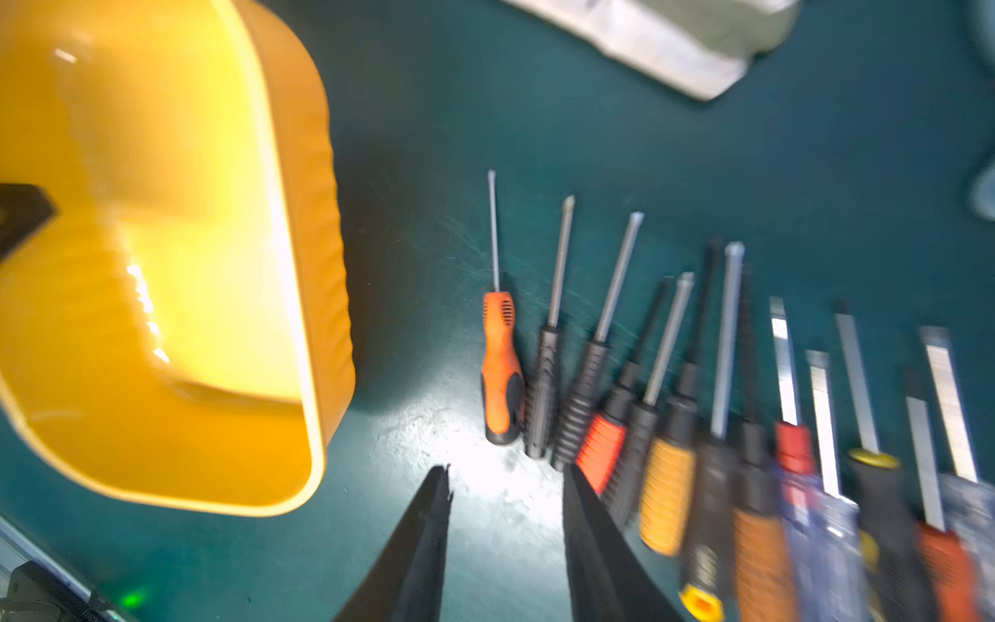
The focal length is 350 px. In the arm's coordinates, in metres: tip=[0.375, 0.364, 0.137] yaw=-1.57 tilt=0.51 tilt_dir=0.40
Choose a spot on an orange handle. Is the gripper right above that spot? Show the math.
Orange handle: pixel (502, 383)
Going straight down, the gripper lands at: (537, 395)
Error right in the picture ~ -0.019 m
Error up in the picture ~ 0.007 m
Picture right, in the arm's axes = (cos(yaw), sin(yaw)) = (cos(-1.57), sin(-1.57)) = (0.001, -1.000)
Picture up, in the arm's axes = (-sin(yaw), cos(yaw)) = (1.000, 0.001)
Move = error right * picture right + error up * picture up = -0.019 * (0.001, -1.000) + 0.007 * (1.000, 0.001) = (0.007, 0.019) m
Goal = tip + move = (0.375, 0.364) + (0.007, 0.019) = (0.382, 0.383) m
Distance to move = sqrt(0.007**2 + 0.019**2) = 0.02025 m
Lined up (within 0.02 m)? 0.02025 >= 0.02, so no
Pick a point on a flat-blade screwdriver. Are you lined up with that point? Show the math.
Flat-blade screwdriver: pixel (582, 398)
Going straight down, the gripper lands at: (537, 395)
Error right in the picture ~ 0.026 m
Error up in the picture ~ 0.001 m
Picture right, in the arm's axes = (cos(yaw), sin(yaw)) = (cos(-1.57), sin(-1.57)) = (0.001, -1.000)
Picture up, in the arm's axes = (-sin(yaw), cos(yaw)) = (1.000, 0.001)
Move = error right * picture right + error up * picture up = 0.026 * (0.001, -1.000) + 0.001 * (1.000, 0.001) = (0.001, -0.026) m
Goal = tip + move = (0.375, 0.364) + (0.001, -0.026) = (0.376, 0.338) m
Distance to move = sqrt(0.001**2 + (-0.026)**2) = 0.026 m
Lined up (within 0.02 m)? 0.026 >= 0.02, so no
